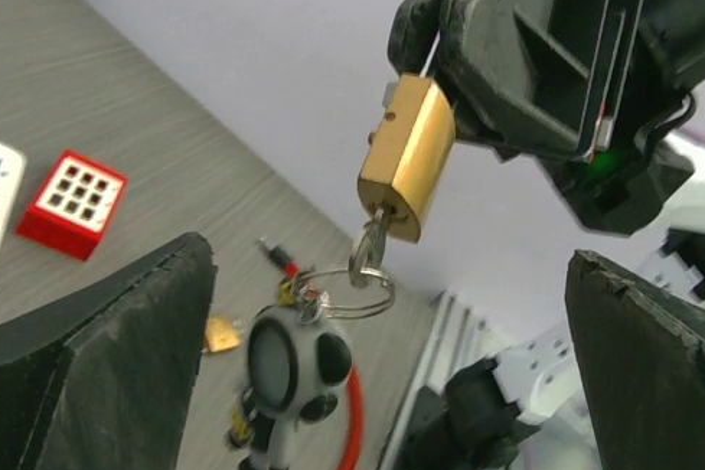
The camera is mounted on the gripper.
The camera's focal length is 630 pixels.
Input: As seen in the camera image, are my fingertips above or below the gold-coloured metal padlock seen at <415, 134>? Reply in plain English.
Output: The fingertips appear below the gold-coloured metal padlock seen at <415, 134> in the camera image.
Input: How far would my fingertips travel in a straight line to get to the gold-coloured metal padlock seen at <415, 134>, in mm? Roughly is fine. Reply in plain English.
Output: 37 millimetres away.
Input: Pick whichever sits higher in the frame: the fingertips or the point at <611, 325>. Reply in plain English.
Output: In the frame, the fingertips appear higher than the point at <611, 325>.
